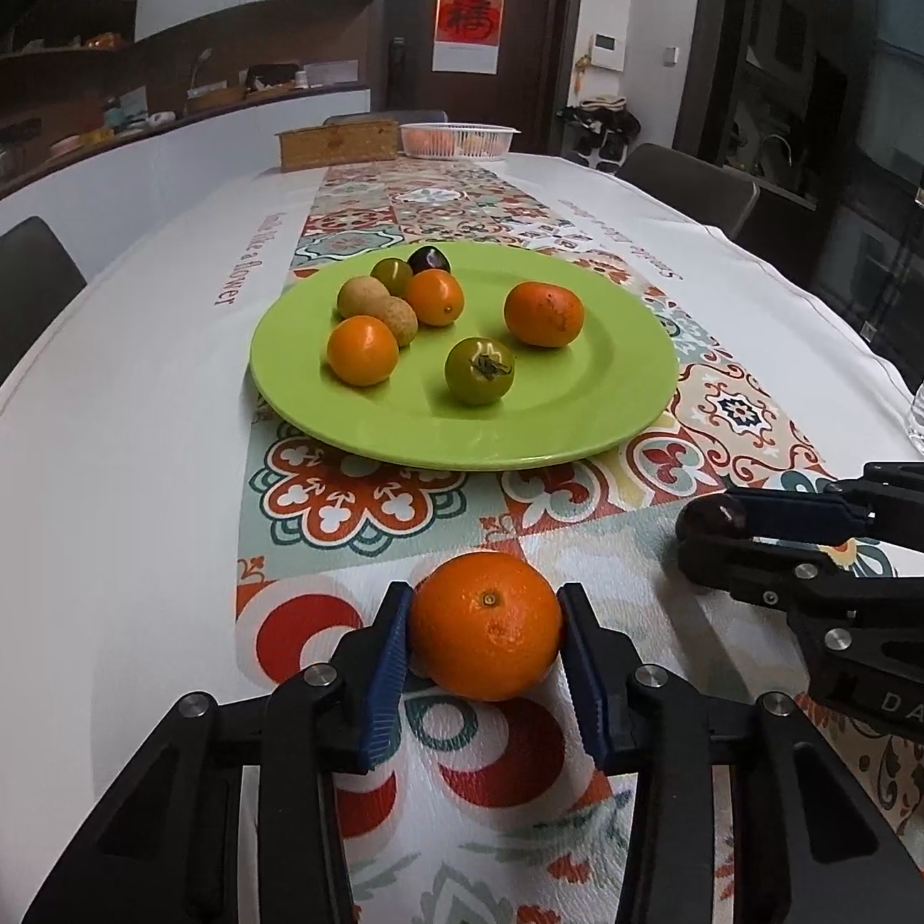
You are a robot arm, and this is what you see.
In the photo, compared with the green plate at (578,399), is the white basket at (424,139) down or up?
up
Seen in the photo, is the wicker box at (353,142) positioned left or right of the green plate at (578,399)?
left
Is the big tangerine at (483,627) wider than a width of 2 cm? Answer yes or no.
Yes.
